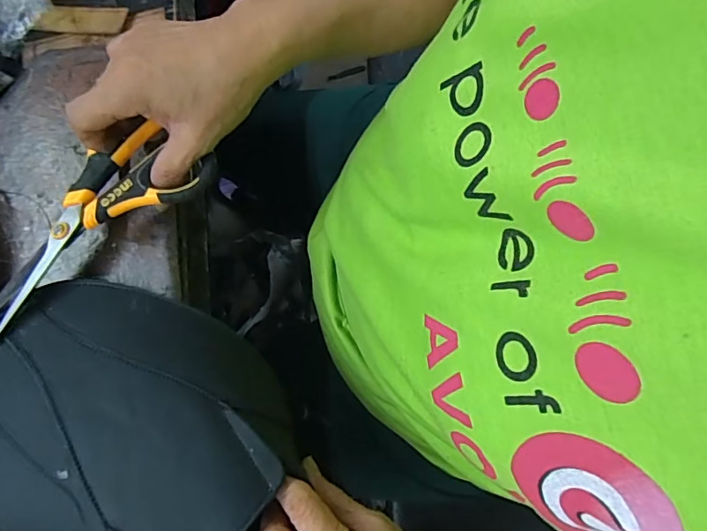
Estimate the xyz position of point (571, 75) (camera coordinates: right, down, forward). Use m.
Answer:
(0.079, -0.069, 0.187)

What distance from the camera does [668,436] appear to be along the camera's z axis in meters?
0.167

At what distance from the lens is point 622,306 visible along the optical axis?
17.6cm

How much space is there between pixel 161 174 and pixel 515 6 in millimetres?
224

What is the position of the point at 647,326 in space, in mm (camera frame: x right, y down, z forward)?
(94, 20, 167)

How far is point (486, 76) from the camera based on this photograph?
21.6cm

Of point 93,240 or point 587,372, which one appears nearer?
point 587,372

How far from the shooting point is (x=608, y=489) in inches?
7.40

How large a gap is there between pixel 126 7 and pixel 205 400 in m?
0.330

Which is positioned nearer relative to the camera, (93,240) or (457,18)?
(457,18)

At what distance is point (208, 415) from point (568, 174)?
0.228 metres

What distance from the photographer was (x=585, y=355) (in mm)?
184

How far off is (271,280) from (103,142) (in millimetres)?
797

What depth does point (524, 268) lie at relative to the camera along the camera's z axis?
0.699 feet

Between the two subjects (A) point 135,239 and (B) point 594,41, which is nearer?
(B) point 594,41

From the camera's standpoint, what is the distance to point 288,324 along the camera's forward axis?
107.2 centimetres

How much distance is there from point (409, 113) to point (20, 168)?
0.954ft

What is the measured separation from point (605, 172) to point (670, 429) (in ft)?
0.280

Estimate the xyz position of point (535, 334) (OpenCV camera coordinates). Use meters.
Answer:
(0.071, 0.027, 0.200)

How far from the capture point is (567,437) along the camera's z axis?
0.197 meters

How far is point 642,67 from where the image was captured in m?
0.165

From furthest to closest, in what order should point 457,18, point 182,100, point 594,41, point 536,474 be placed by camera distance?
point 182,100, point 457,18, point 536,474, point 594,41

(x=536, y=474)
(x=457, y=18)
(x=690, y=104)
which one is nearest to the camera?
(x=690, y=104)
